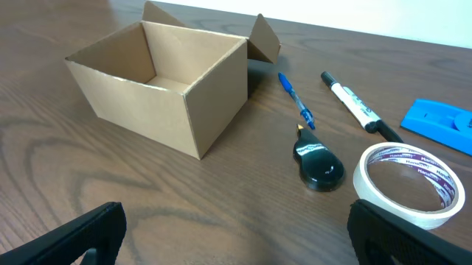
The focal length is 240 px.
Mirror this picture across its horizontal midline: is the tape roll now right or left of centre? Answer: right
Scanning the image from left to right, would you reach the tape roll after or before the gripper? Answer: after
